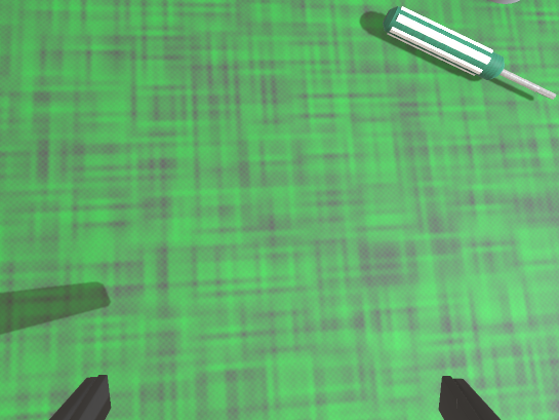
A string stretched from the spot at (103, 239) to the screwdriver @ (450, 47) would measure 204 mm.
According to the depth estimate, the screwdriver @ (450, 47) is 220 mm from the camera.
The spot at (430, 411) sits 202 mm from the camera.
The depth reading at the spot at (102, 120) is 200 mm.
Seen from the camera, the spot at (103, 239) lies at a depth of 191 mm.
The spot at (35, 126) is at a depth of 195 mm.
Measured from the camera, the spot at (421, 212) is 217 mm away.
